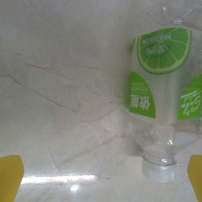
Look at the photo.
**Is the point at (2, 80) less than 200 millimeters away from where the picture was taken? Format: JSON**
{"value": true}

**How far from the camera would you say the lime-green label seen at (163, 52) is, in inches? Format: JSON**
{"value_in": 5.1}

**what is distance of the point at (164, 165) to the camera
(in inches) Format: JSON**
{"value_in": 5.8}

